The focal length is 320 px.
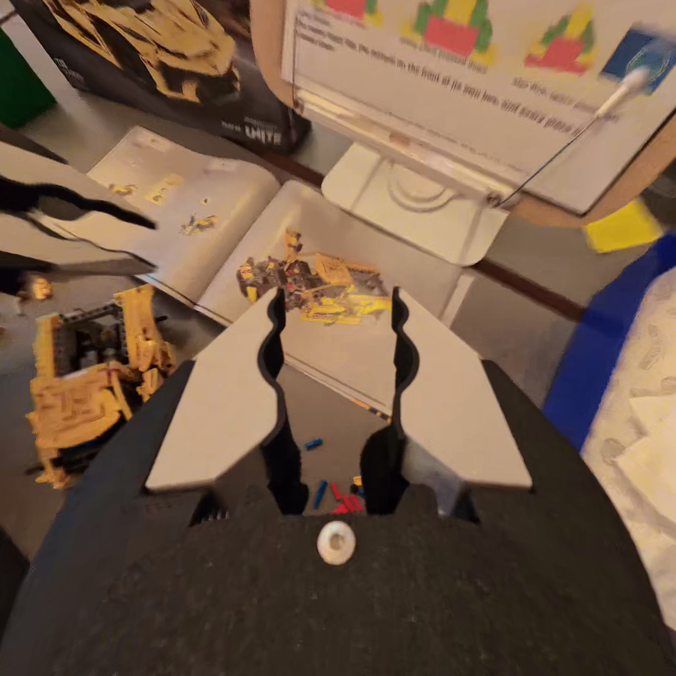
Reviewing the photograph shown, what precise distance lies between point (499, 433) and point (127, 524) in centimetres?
7.6

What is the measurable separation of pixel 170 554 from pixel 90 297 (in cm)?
43.8

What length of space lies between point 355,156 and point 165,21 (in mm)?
246

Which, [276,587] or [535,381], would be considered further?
[535,381]

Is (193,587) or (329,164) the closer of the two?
(193,587)

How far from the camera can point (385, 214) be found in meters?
0.391

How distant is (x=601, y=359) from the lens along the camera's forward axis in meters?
0.248

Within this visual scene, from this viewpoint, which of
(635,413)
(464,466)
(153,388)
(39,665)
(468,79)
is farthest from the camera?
(153,388)

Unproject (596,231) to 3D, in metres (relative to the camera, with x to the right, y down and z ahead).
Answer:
(0.312, -0.130, 0.369)

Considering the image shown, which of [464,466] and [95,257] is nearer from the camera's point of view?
[464,466]

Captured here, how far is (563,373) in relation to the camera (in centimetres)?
31.1

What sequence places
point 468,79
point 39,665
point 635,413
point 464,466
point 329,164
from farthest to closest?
point 329,164 → point 635,413 → point 468,79 → point 464,466 → point 39,665

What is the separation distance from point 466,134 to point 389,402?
0.800 feet

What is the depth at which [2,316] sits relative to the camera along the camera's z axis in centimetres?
38.3

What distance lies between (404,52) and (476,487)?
11.29 inches

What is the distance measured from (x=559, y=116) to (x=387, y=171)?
240 millimetres

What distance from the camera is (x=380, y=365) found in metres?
0.340

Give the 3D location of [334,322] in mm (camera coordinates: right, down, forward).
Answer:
(-4, -19, 355)

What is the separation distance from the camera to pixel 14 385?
35.8 centimetres

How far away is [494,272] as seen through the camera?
14.30 inches

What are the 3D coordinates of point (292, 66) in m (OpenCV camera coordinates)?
(-0.040, -0.243, 0.271)

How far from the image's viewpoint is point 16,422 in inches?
13.65

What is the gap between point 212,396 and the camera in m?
0.082
